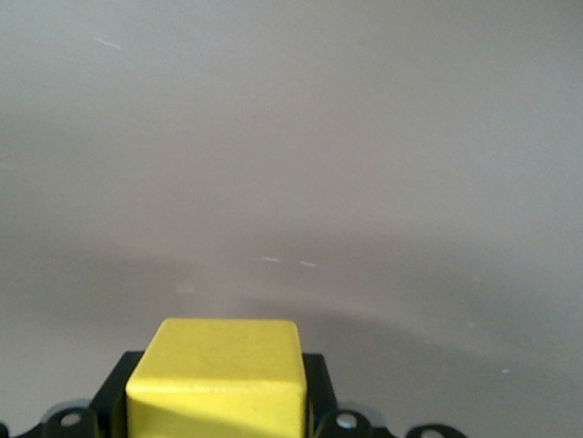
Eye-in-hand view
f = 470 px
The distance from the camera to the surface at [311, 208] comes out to 10.5 in.
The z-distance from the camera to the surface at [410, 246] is 10.7 in.
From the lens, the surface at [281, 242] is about 10.7 in away.
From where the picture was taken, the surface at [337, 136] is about 10.2 in away.
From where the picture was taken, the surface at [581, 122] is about 10.2 in away.
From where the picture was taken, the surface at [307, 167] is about 10.3 in away.
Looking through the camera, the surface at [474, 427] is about 11.5 in away.
